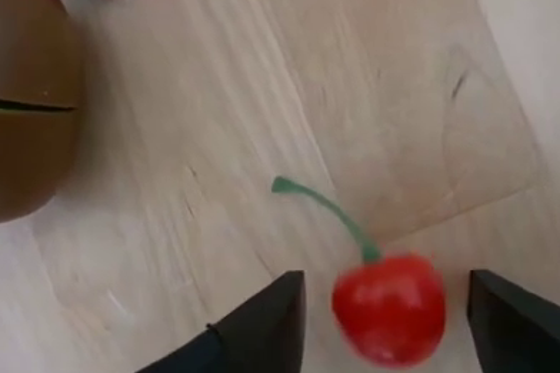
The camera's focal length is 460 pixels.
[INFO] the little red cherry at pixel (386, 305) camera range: 0.100 meters
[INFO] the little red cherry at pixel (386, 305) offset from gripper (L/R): left: 0.001 meters
